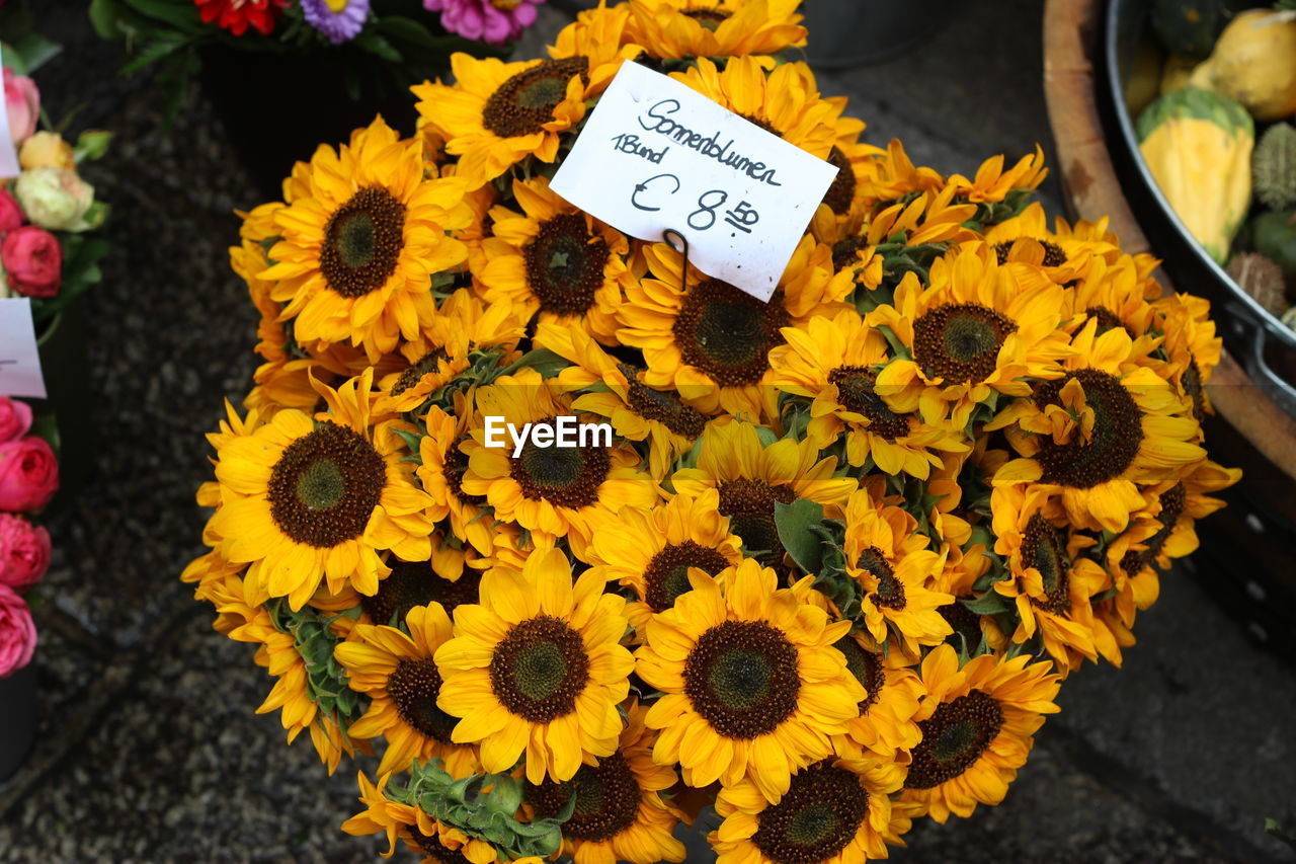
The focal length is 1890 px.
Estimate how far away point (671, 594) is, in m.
1.035
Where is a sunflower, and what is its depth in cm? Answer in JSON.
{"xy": [366, 244], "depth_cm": 111.2}
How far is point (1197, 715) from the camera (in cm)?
155.2
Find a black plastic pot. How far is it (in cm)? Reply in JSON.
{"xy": [297, 105], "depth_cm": 160.8}
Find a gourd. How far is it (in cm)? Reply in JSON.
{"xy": [1200, 162], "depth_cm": 150.7}
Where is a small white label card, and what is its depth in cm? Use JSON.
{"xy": [694, 178], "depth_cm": 111.6}
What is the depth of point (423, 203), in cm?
111.1
